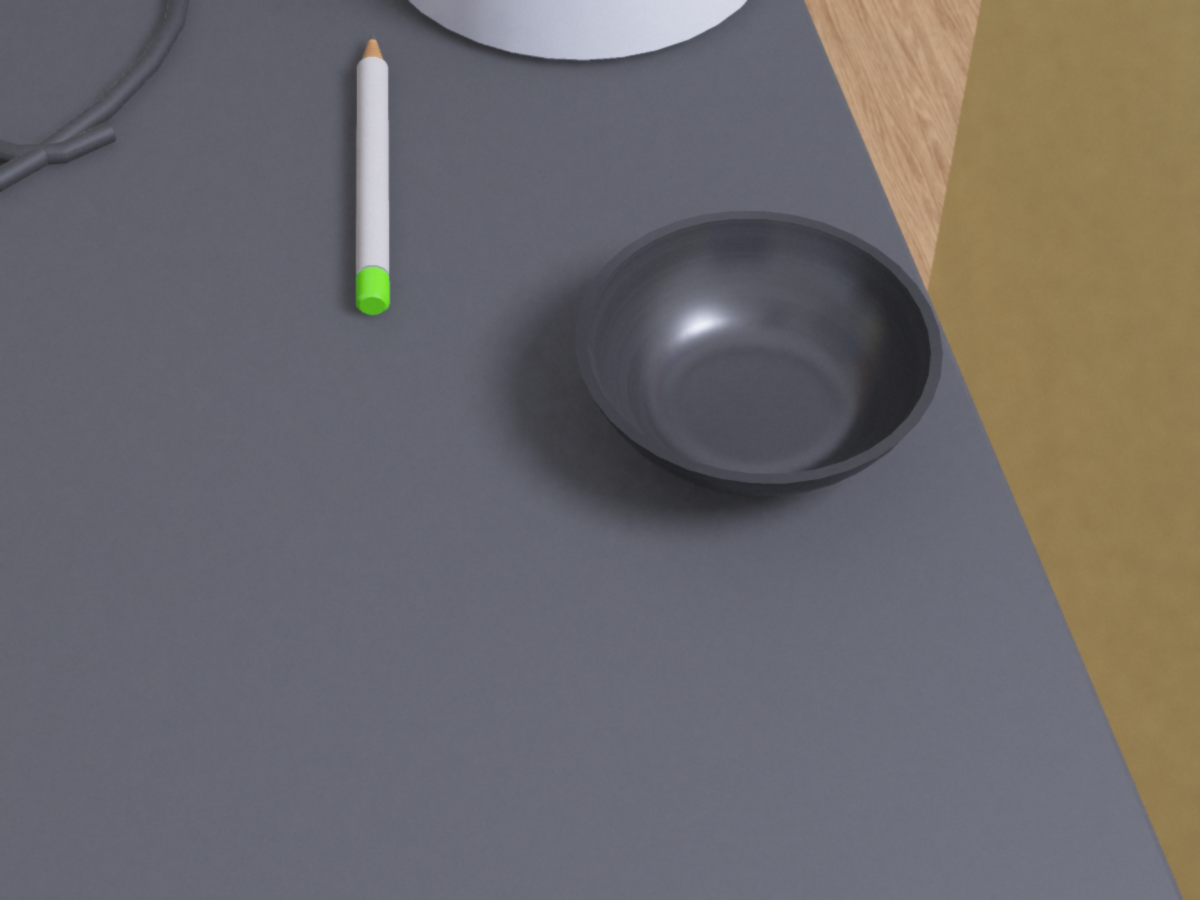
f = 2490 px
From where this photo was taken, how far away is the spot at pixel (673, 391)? 0.653m
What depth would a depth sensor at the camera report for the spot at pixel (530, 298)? 0.678m
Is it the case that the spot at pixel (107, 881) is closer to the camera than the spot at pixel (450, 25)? yes
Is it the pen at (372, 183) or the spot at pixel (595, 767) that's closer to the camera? the spot at pixel (595, 767)
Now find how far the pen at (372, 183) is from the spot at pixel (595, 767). 0.194m
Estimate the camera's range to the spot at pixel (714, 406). 0.650m
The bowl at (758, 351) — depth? 0.663m
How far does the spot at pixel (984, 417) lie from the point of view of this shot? 1.380m
